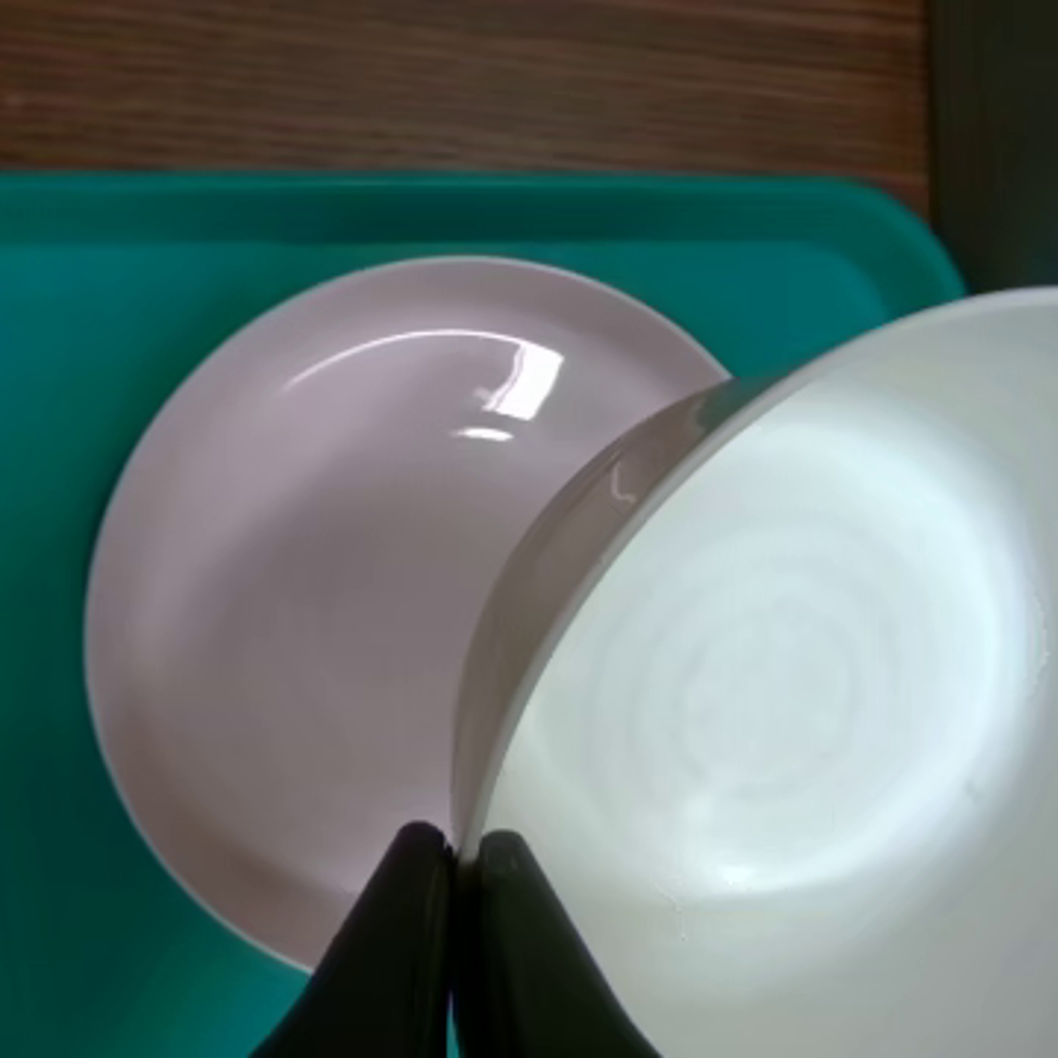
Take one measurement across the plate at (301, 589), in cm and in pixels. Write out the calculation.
Actual size ≈ 16.8 cm
Edges: (155, 855), (522, 263)
Size in pixels = √((522 − 155)² + (855 − 263)²) = 697 px
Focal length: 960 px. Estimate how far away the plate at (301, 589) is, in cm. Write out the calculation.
Distance = focal length × actual size / size in pixels = 960 × 16.8 / 697 = 23.1 cm
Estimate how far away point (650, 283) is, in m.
0.261
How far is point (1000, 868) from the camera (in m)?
0.137
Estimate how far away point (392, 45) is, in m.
0.247
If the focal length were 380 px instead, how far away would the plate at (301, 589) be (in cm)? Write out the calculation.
Distance = focal length × actual size / size in pixels = 380 × 16.8 / 697 = 9.2 cm
